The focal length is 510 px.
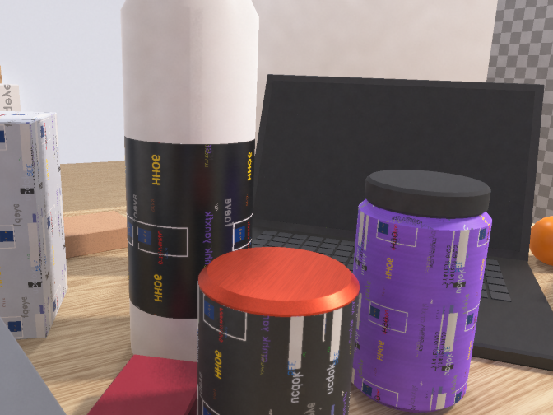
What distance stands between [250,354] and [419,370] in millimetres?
139

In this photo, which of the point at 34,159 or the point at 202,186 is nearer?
the point at 202,186

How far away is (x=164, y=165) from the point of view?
310 millimetres

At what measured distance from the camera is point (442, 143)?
0.604m

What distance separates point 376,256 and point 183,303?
0.127 m

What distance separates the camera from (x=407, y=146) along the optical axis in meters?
0.613

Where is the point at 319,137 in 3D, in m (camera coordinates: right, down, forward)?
(0.054, -0.088, 0.642)

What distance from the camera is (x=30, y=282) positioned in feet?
1.202

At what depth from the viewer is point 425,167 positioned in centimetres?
60.5

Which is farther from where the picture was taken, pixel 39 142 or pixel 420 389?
pixel 39 142

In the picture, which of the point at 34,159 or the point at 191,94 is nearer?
the point at 191,94

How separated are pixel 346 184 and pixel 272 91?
0.158 metres

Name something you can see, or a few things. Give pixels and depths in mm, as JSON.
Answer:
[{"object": "jar", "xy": [418, 286], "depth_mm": 290}]

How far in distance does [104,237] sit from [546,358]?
434mm

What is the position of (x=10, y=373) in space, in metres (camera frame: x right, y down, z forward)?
(-0.109, 0.068, 0.207)

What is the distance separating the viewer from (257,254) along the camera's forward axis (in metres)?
0.255

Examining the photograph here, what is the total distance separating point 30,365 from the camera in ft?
0.701

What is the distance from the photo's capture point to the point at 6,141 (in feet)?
1.114
